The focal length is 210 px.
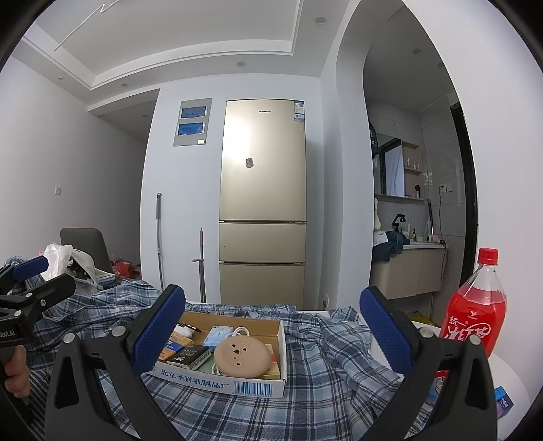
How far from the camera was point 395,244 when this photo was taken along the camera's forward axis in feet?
4.164

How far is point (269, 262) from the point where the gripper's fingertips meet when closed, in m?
1.131

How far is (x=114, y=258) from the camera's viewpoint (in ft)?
8.724

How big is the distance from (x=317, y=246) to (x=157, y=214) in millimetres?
1468

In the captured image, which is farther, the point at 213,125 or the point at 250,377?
the point at 213,125

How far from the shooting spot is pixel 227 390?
0.696 feet

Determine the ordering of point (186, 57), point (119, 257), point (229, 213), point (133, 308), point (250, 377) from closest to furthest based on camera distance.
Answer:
point (250, 377)
point (133, 308)
point (229, 213)
point (186, 57)
point (119, 257)

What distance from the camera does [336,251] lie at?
143.4 cm

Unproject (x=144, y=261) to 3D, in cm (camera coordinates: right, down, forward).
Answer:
(-121.7, 33.6, 173.6)

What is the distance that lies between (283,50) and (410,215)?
202.7 centimetres

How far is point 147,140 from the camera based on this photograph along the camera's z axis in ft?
10.464

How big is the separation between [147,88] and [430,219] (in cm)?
346.7

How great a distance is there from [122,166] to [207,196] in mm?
2337

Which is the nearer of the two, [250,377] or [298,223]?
[250,377]

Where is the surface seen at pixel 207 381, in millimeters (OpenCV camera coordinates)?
(-83, 206, 211)

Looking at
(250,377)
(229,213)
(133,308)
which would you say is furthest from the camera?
(229,213)

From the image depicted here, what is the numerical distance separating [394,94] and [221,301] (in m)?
2.476

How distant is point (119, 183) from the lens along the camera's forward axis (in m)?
2.732

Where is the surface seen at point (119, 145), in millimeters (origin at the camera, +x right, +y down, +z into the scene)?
(-2511, -1360, 2610)

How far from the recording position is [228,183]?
1.231 m

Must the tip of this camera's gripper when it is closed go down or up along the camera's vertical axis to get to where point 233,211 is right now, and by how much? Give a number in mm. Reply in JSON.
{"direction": "up", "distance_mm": 127}

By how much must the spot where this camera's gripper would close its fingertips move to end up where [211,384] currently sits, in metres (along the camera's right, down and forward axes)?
(-0.080, 0.175, 0.083)

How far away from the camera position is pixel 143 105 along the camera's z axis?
2.025 m

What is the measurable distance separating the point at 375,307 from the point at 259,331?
36.1 centimetres

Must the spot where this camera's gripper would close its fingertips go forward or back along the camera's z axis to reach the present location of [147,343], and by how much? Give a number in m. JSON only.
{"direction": "back", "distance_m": 0.066}

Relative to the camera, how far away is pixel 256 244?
1.242m

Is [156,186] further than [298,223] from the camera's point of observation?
Yes
